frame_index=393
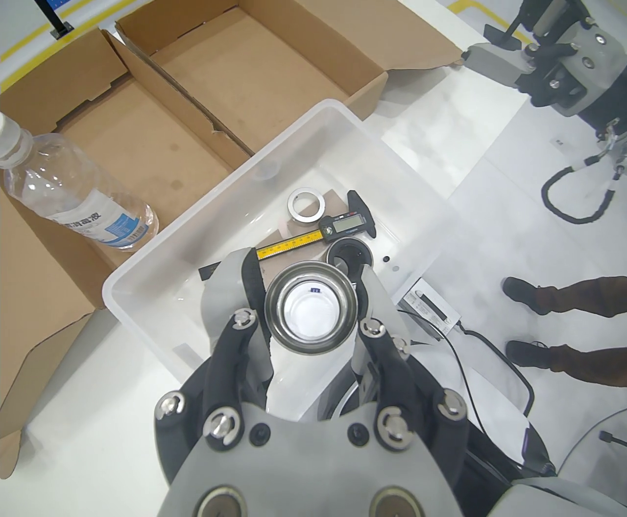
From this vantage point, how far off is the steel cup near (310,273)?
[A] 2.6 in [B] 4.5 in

[B] 4.5 in

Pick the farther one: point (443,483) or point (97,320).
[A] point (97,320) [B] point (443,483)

[A] point (97,320)

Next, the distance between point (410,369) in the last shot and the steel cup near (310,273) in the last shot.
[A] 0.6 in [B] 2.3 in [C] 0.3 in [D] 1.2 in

[B] 2.3 in

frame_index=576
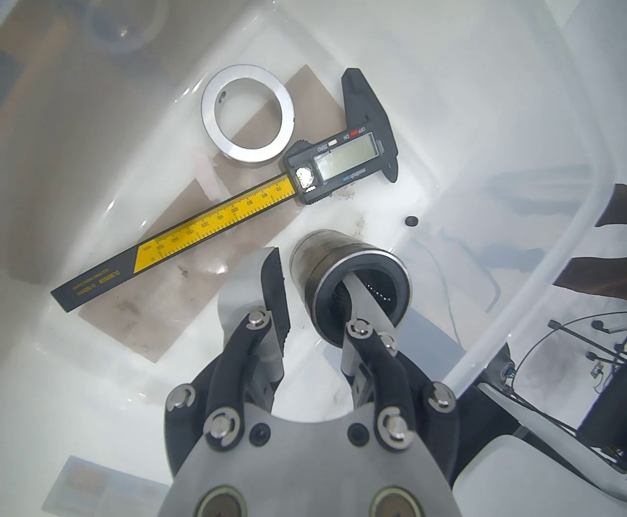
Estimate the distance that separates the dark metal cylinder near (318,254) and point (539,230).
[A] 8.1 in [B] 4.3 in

[B] 4.3 in

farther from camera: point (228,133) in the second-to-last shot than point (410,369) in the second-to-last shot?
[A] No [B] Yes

[B] Yes

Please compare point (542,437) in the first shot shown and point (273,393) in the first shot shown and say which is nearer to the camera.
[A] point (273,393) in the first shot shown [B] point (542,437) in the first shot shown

[A] point (273,393) in the first shot shown

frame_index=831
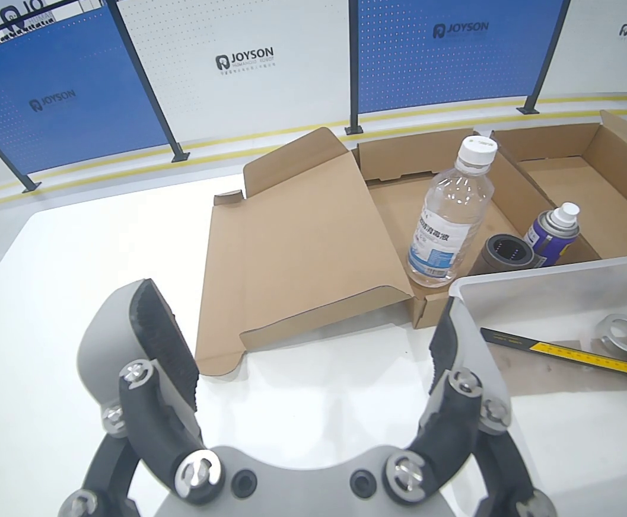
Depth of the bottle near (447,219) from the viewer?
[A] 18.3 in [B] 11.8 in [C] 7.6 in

[B] 11.8 in

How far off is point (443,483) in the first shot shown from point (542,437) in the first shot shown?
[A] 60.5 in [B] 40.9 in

[A] 60.5 in

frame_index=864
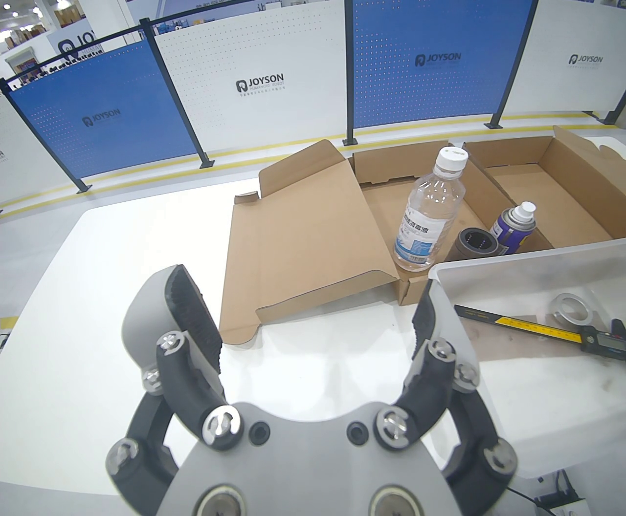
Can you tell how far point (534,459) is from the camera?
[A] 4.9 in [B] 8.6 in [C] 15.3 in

[B] 8.6 in

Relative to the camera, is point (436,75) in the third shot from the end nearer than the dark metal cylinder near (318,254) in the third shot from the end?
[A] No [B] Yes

[A] No

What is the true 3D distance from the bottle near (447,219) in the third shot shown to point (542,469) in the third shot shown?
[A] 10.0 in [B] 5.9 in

[A] 10.0 in

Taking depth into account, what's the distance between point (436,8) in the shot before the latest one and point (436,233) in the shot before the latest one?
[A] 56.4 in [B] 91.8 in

[B] 91.8 in

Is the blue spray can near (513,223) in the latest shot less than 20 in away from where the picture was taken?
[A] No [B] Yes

[B] Yes

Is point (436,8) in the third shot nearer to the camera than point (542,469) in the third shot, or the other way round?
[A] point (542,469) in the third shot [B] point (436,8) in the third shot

[A] point (542,469) in the third shot

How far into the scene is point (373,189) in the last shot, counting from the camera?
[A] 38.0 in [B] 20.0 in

[B] 20.0 in

